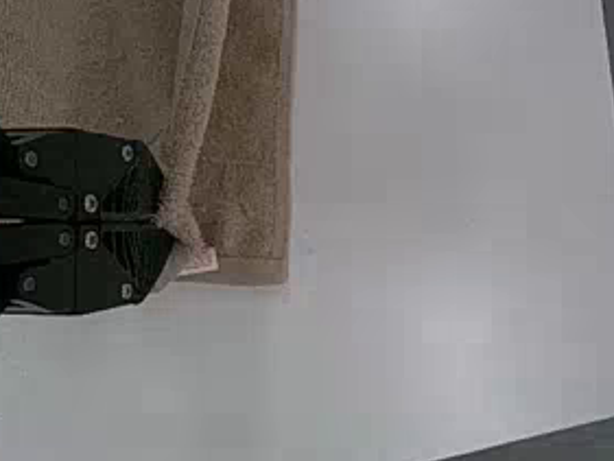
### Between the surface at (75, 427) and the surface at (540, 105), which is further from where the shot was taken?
surface at (540, 105)

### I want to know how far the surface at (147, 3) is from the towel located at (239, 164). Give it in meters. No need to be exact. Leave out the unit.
0.10

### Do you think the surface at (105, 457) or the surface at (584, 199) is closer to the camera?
surface at (105, 457)

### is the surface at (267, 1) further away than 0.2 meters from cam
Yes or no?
Yes

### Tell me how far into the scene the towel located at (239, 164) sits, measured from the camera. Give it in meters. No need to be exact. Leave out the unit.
0.26

